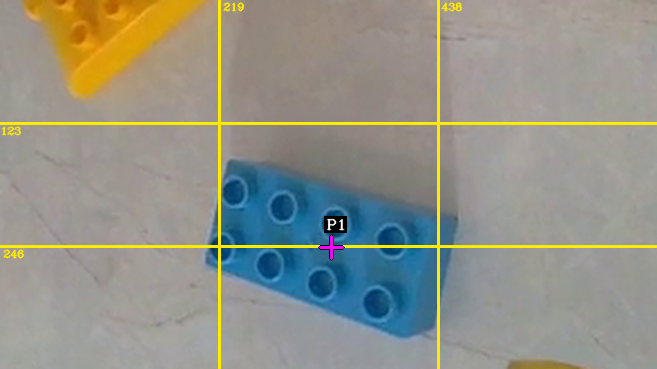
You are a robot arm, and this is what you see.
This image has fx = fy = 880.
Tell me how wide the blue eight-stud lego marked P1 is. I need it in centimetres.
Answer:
3.1 cm
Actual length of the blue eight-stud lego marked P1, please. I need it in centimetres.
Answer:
6.6 cm
